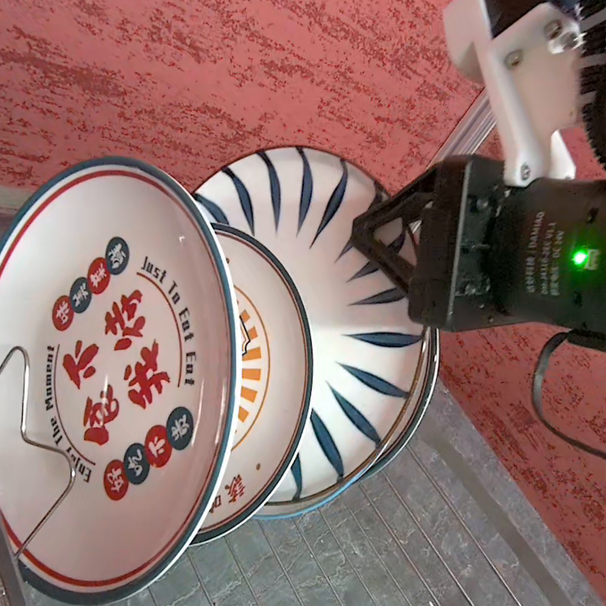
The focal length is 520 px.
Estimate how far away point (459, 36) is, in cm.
23.1
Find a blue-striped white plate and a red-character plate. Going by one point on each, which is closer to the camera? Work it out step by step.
Blue-striped white plate: pixel (294, 197), depth ≈ 32.7 cm
Red-character plate: pixel (108, 290), depth ≈ 27.5 cm
Depths: 27.5 < 32.7
Closer: red-character plate
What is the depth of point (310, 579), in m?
0.397
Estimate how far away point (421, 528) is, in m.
0.507
